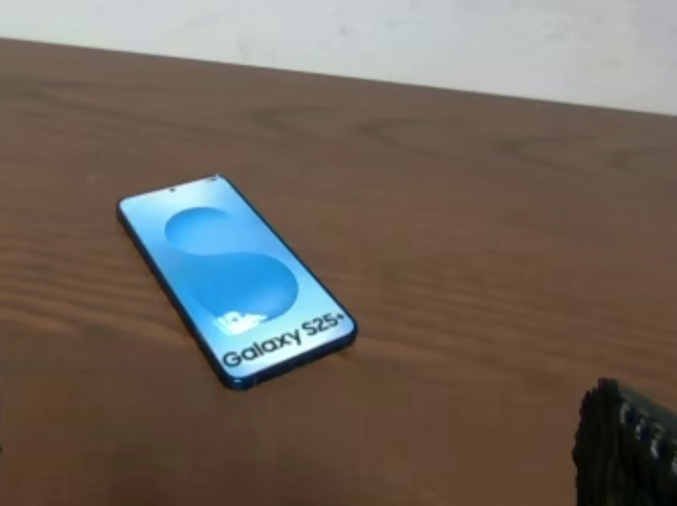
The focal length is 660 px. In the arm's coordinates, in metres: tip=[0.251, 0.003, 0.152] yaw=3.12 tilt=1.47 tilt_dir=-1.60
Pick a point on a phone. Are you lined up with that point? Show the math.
Phone: pixel (265, 318)
Where the gripper would land if it went straight down: below the picture
Gap right in the picture ≈ 0.006 m
Gap up in the picture ≈ 0.183 m
Picture right, in the arm's axes = (cos(yaw), sin(yaw)) = (cos(3.12), sin(3.12)) = (-1.000, 0.022)
Picture up, in the arm's axes = (-sin(yaw), cos(yaw)) = (-0.022, -1.000)
Move = gap right * picture right + gap up * picture up = 0.006 * (-1.000, 0.022) + 0.183 * (-0.022, -1.000) = (-0.010, -0.183) m
Goal = tip + move = (0.251, 0.003) + (-0.010, -0.183) = (0.241, -0.180) m
Length of the move = sqrt((-0.010)^2 + (-0.183)^2) = 0.183 m
Lined up (within 0.02 m)? 0.183 >= 0.02, so no
